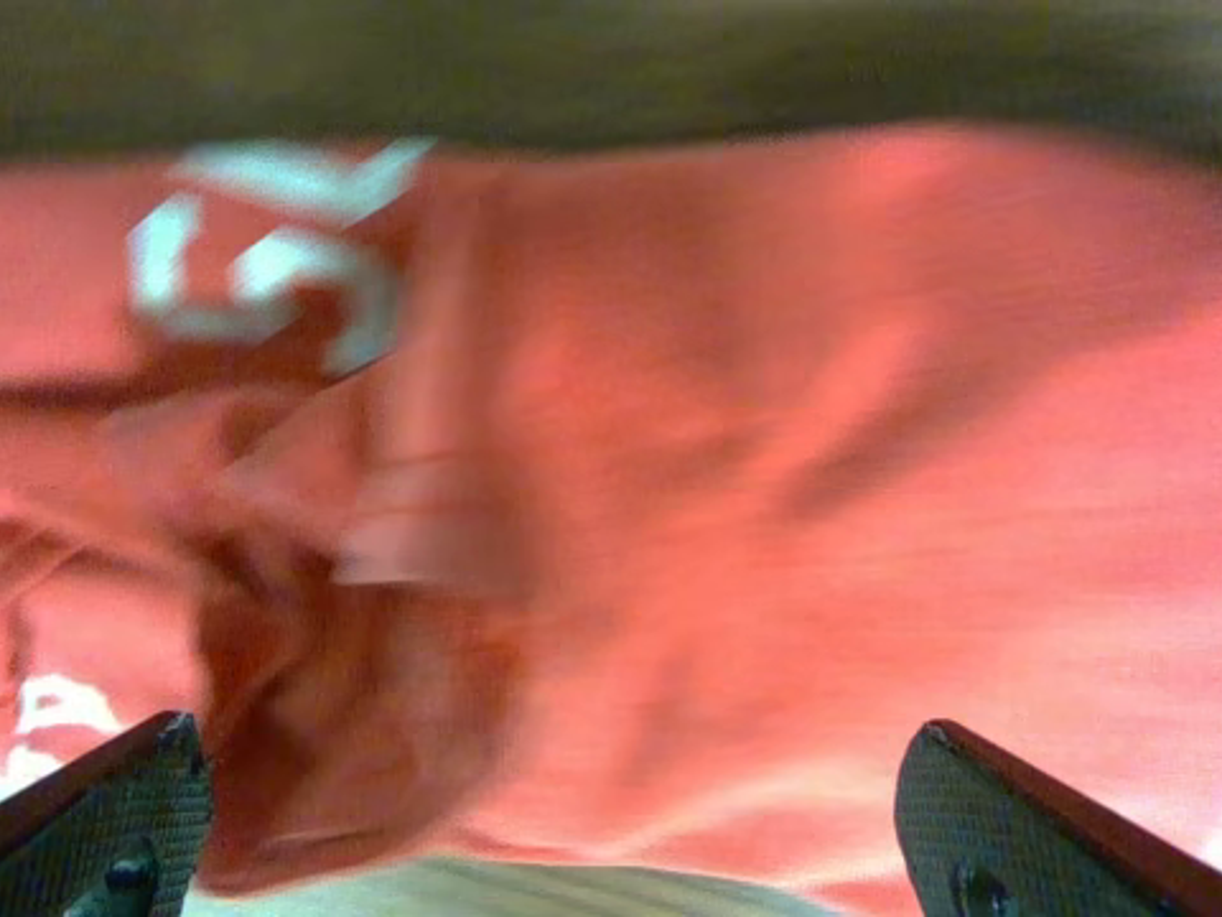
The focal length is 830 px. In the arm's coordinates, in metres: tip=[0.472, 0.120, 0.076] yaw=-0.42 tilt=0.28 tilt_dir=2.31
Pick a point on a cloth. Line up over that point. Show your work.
Cloth: at (721, 441)
Spot straight below the gripper: (652, 517)
Error right in the picture ≈ 0.012 m
Error up in the picture ≈ 0.016 m
Picture right, in the arm's axes = (cos(yaw), sin(yaw)) = (cos(-0.42), sin(-0.42)) = (0.913, -0.408)
Picture up, in the arm's axes = (-sin(yaw), cos(yaw)) = (0.408, 0.913)
Move = error right × picture right + error up × picture up = 0.012 × (0.913, -0.408) + 0.016 × (0.408, 0.913) = (0.017, 0.010) m
Target = tip + move = (0.472, 0.120) + (0.017, 0.010) = (0.489, 0.130) m
Distance to move = √(0.017² + 0.010²) = 0.01972 m
Lined up already (within 0.02 m)? 0.01972 < 0.02, so yes
